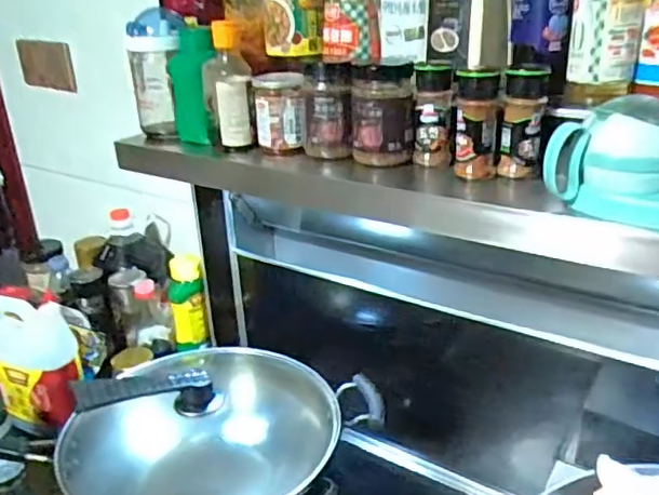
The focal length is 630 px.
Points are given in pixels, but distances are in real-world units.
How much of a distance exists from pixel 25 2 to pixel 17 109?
22.3 cm

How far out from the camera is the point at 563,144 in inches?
20.52

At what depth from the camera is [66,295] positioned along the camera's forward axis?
3.649 feet

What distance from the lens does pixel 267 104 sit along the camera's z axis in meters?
0.717

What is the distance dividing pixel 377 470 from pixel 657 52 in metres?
0.603

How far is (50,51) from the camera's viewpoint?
1.139 metres

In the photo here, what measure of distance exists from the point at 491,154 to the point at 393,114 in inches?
4.27

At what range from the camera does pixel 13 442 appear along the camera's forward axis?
0.853 meters

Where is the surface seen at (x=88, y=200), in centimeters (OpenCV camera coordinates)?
(-46.4, -9.0, 121.0)

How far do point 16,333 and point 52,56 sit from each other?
52.5 cm

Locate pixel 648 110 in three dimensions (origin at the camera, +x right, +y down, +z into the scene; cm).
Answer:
(26.4, -11.3, 52.1)

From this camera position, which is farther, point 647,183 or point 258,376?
point 258,376

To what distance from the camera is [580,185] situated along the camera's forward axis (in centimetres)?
53.1

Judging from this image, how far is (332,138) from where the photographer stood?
69.6 cm

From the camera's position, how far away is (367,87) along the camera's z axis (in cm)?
64.7

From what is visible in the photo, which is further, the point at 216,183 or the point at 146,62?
the point at 216,183

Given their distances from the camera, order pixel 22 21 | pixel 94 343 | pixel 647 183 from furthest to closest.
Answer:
pixel 22 21, pixel 94 343, pixel 647 183

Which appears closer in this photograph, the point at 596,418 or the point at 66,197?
the point at 596,418

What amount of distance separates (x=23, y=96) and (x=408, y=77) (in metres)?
0.933

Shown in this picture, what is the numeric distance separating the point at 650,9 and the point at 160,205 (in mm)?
889

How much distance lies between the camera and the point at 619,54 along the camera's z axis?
58.5 centimetres

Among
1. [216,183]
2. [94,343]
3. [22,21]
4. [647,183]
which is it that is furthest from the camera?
[22,21]

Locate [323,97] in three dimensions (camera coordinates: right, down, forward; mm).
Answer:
(-6, -161, 680)
